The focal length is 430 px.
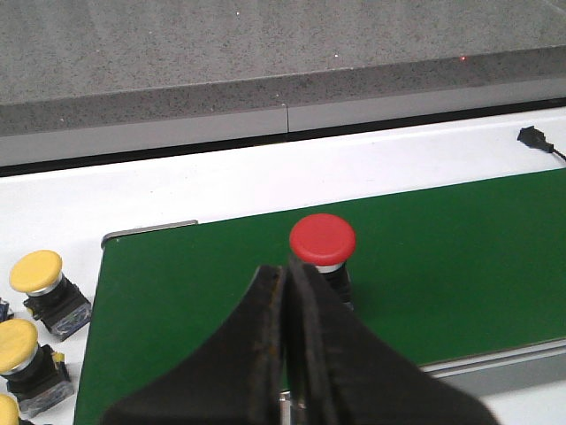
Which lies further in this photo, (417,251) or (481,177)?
(481,177)

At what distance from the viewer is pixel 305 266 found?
11.0 cm

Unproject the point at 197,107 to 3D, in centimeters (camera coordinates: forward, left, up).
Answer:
(50.5, 10.0, 9.9)

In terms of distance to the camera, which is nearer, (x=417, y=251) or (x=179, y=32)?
(x=417, y=251)

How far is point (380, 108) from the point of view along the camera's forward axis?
550mm

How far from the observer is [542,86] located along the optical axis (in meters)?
0.563

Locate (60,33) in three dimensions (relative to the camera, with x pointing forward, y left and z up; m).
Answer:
(0.598, 0.305, 0.218)

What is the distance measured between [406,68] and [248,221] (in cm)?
27.8

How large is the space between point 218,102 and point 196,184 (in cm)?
9.9

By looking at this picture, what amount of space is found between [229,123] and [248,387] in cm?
50.1

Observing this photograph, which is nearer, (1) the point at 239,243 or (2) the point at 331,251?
(2) the point at 331,251

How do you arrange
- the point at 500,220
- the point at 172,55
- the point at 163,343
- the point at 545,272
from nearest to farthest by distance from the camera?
the point at 163,343
the point at 545,272
the point at 500,220
the point at 172,55

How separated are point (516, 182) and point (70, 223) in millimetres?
445

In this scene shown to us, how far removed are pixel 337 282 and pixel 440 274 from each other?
0.291 ft

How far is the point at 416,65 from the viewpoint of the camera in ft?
1.651

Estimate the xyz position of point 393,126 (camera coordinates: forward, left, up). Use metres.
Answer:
(0.571, -0.145, 0.087)

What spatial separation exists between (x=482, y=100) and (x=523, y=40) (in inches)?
3.19

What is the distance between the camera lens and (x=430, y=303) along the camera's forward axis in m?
0.304

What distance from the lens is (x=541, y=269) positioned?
318mm

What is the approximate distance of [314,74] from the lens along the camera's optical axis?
49.5cm

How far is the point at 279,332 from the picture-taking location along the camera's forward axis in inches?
3.49

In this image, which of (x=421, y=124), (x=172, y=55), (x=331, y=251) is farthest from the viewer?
(x=421, y=124)

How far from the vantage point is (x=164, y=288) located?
0.322 m
